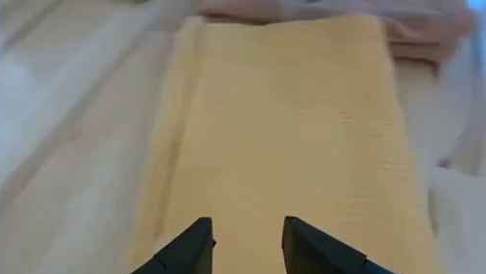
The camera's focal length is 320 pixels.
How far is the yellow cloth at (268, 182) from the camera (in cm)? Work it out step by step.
Physical size ≈ 19.1 cm
Edges: (146, 184), (414, 181)
Apparent size = √((414 − 146)² + (184 − 181)²) = 268 px
Depth = focal length × physical size / apparent size = 320 × 19.1 / 268 = 22.8 cm
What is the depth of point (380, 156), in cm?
23.2
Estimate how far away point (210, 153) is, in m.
0.236
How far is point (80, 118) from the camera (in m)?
0.257
